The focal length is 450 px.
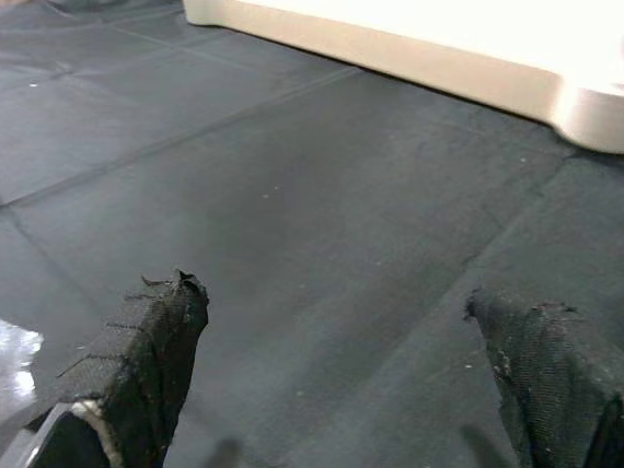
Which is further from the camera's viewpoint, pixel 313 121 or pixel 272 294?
pixel 313 121

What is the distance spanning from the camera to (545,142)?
27.0cm

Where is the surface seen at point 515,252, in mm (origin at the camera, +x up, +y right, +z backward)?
(-8, 89, -196)

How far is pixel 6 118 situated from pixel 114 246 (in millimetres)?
201

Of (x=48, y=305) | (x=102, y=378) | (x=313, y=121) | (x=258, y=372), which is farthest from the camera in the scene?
(x=313, y=121)

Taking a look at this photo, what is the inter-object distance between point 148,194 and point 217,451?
0.501ft

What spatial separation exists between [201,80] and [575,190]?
29.5 centimetres

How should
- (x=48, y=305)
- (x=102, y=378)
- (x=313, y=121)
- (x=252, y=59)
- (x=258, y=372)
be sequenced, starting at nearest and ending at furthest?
1. (x=102, y=378)
2. (x=258, y=372)
3. (x=48, y=305)
4. (x=313, y=121)
5. (x=252, y=59)

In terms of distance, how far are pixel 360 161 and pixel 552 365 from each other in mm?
198

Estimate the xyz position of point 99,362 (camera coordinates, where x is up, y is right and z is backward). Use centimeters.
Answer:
(-2.0, -3.3, -7.0)

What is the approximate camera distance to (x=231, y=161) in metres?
0.270

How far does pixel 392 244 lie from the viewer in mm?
204

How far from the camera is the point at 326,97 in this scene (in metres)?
0.341

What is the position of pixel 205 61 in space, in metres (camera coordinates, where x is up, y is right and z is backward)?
(0.161, -0.100, -0.416)

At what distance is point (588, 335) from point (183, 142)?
0.263 metres

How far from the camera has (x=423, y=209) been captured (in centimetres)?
22.3

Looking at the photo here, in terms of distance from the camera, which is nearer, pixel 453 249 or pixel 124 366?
pixel 124 366

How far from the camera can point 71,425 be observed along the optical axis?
0.061 meters

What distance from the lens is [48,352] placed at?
16.3 cm

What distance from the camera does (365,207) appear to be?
0.746ft

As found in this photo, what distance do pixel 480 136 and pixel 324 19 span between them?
0.188 meters

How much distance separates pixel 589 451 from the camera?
6.8 cm

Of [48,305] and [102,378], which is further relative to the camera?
[48,305]
